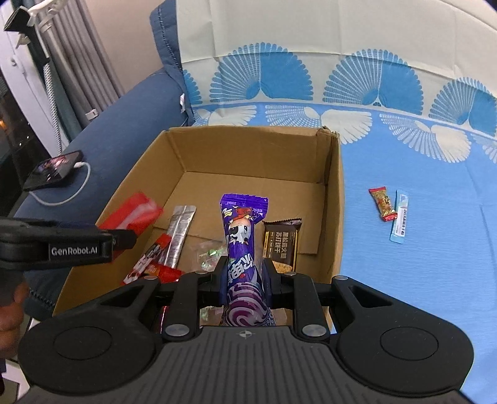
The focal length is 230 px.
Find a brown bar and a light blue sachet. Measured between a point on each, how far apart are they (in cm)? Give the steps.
Brown bar: pixel (281, 245), depth ≈ 29.1 cm
Light blue sachet: pixel (399, 221), depth ≈ 31.9 cm
Difference across the image ≈ 20.6 cm
Depth difference = 31.9 - 29.1 = 2.8 cm
Distance = √(difference across the image² + depth difference²) = √(20.6² + 2.8²) = 20.8 cm
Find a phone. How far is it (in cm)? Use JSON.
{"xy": [52, 171], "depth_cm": 30.7}
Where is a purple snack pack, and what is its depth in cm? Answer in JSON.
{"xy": [243, 249], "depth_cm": 13.0}
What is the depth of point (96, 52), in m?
0.657
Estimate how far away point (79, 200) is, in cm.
30.8
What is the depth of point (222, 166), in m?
0.405
